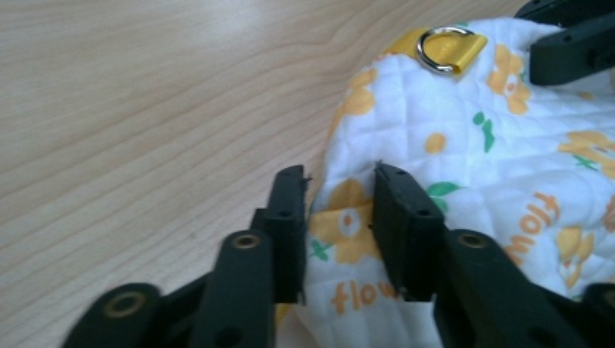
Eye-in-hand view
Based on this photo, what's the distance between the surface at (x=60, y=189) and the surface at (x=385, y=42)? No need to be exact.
19 cm
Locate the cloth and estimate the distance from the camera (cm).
(x=463, y=167), 9 cm
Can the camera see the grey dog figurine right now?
no
